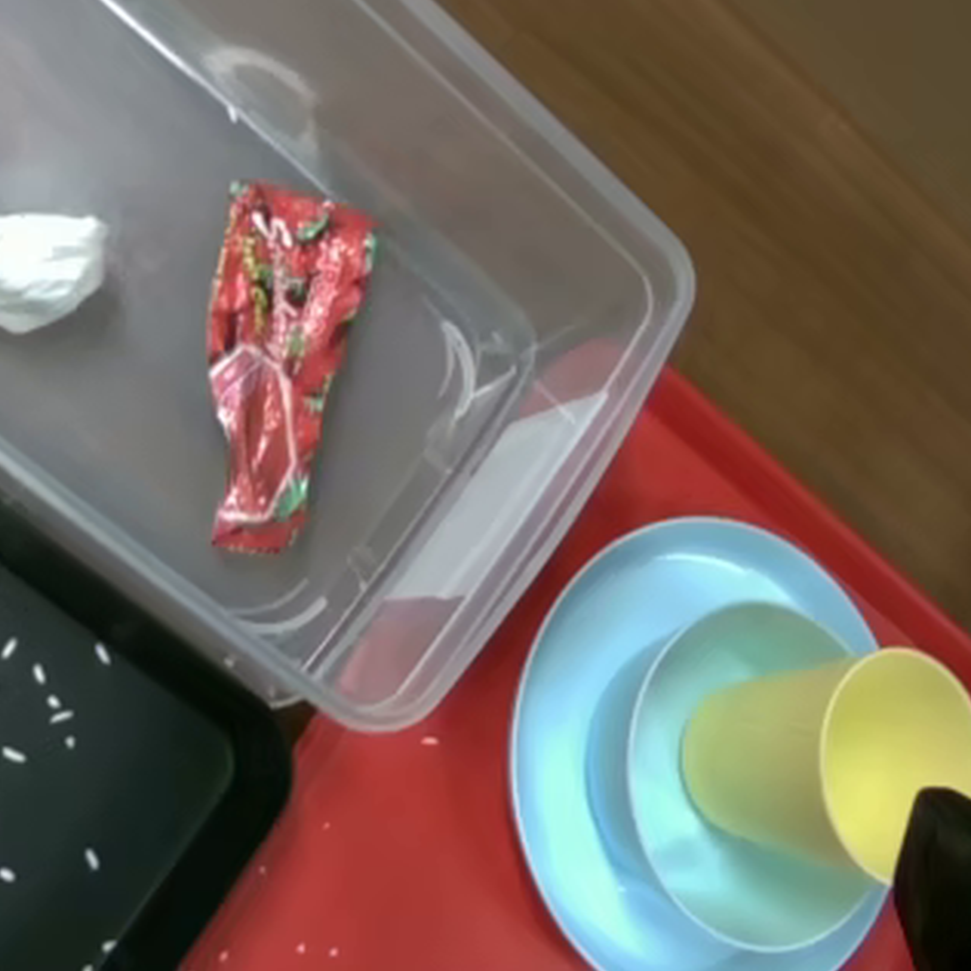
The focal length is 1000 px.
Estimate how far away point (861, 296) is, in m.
0.492
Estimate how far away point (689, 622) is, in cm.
40.4
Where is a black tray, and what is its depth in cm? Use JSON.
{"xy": [164, 791], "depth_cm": 31.9}
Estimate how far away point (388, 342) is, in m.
0.382
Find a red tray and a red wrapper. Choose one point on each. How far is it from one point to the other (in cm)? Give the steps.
Red tray: pixel (382, 935), depth ≈ 33.6 cm
Red wrapper: pixel (293, 265), depth ≈ 36.2 cm
Gap in the image plane ≈ 23.4 cm
Depth gap = 36.2 − 33.6 = 2.6 cm
Total distance = √(gap in the image plane² + depth gap²) = √(23.4² + 2.6²) = 23.5 cm
